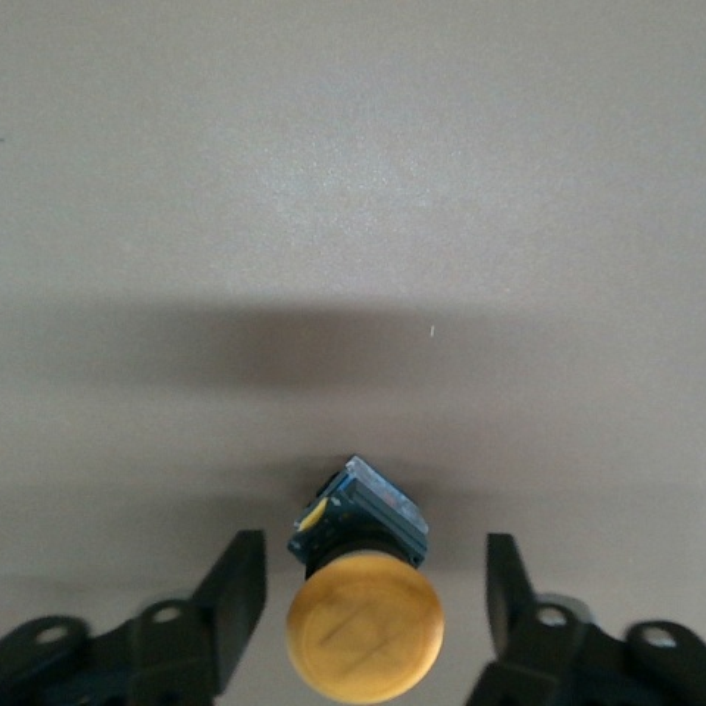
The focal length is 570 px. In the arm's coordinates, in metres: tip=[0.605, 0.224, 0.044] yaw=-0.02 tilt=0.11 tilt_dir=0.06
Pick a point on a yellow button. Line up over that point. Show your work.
Yellow button: pixel (365, 631)
Going straight down, the gripper lands at: (379, 562)
Offset right in the picture ≈ -0.005 m
Offset up in the picture ≈ -0.001 m
Picture right, in the arm's axes = (cos(yaw), sin(yaw)) = (cos(-0.02), sin(-0.02)) = (1.000, -0.020)
Picture up, in the arm's axes = (-sin(yaw), cos(yaw)) = (0.020, 1.000)
Move = offset right × picture right + offset up × picture up = -0.005 × (1.000, -0.020) + (-0.001) × (0.020, 1.000) = (-0.005, -0.001) m
Goal = tip + move = (0.605, 0.224) + (-0.005, -0.001) = (0.600, 0.223) m
Distance to move = √((-0.005)² + (-0.001)²) = 0.005 m
Lined up before the move (within 0.02 m)? 0.005 < 0.02, so yes
